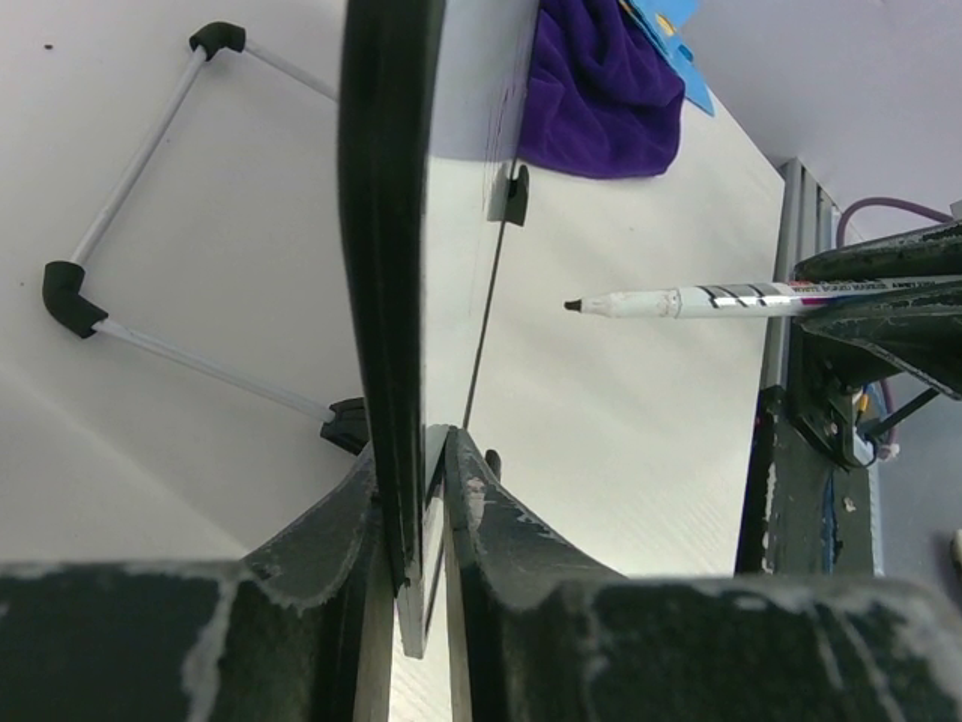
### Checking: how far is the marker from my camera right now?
193 millimetres

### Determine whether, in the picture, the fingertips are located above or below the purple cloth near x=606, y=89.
below

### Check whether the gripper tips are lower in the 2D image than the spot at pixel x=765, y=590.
no

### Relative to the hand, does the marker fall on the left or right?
right

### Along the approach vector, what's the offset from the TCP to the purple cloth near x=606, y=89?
340 millimetres

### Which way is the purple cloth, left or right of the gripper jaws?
right

